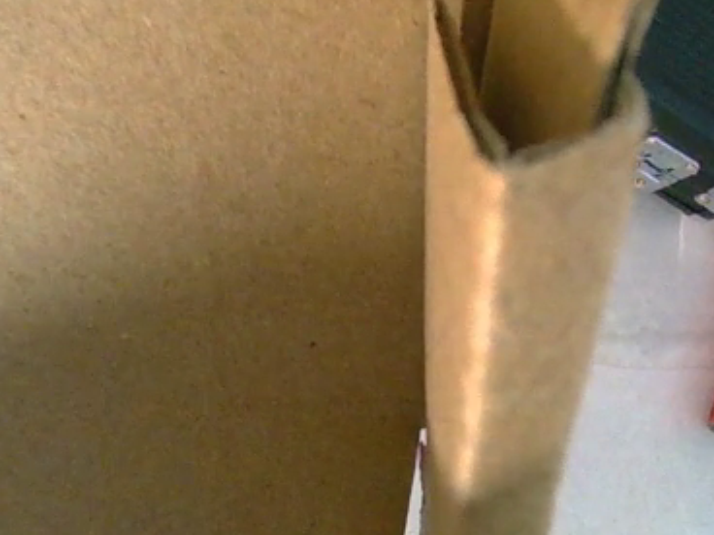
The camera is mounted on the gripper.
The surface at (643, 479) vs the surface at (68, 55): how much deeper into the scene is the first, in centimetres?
The gap is 24.2cm.

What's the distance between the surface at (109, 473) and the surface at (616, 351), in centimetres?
Looks like 27.1cm.

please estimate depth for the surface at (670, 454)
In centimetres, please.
Around 33.0cm.

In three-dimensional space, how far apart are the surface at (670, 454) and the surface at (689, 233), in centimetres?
Estimated: 10.5cm.

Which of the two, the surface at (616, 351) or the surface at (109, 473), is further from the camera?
That would be the surface at (616, 351).

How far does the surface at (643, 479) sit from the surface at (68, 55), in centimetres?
Somewhere around 31.1cm.

